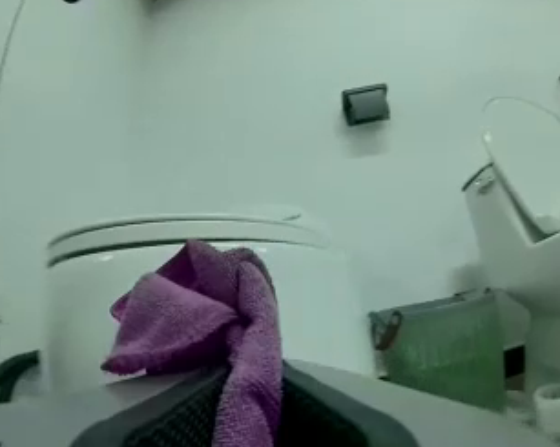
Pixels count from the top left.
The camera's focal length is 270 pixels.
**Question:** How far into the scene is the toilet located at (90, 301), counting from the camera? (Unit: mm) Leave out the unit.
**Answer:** 168

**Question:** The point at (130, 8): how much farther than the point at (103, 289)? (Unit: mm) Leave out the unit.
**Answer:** 1171

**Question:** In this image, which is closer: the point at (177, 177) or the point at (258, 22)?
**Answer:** point at (177, 177)

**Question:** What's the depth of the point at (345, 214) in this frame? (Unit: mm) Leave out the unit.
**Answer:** 977

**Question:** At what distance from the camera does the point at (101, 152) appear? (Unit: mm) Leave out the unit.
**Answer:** 1045

